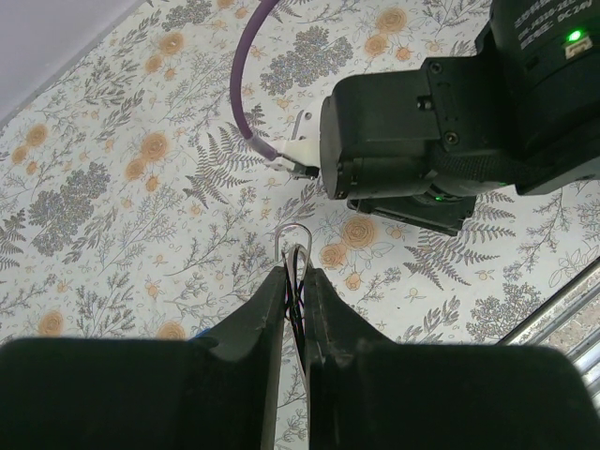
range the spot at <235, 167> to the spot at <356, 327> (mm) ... 418
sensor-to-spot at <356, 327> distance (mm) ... 84
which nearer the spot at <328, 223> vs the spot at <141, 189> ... spot at <328, 223>
